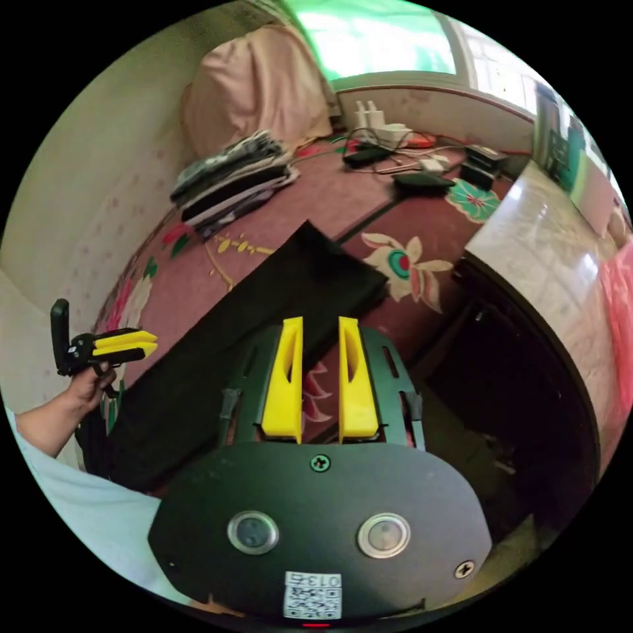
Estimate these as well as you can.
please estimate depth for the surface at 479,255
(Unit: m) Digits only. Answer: 0.143
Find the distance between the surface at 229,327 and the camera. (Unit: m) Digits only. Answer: 0.370
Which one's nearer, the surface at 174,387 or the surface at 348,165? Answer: surface at 174,387
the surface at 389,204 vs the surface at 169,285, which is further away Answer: surface at 169,285
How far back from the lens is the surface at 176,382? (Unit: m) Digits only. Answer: 0.354
